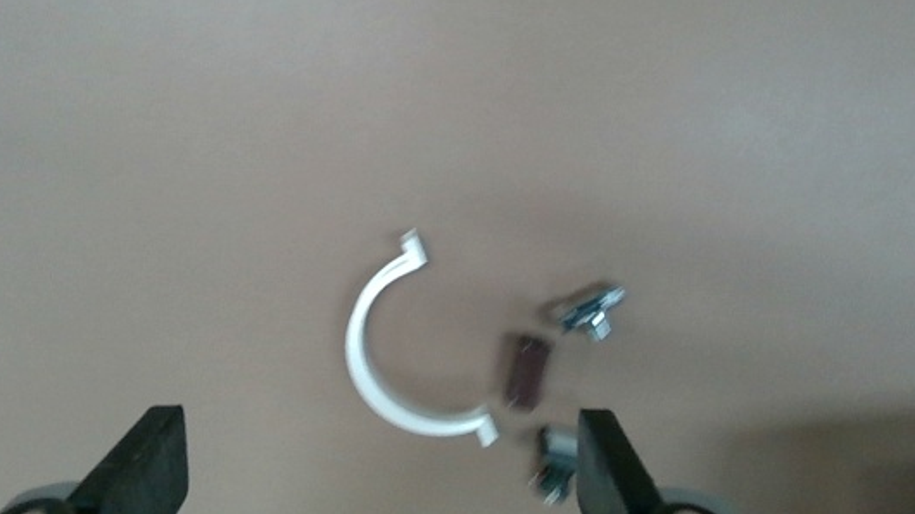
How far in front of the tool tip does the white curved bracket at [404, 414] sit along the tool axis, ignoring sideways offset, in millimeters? Approx. 411 millimeters
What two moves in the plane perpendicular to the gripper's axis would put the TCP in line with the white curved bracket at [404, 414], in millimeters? 7 millimeters to the left, 170 millimeters down
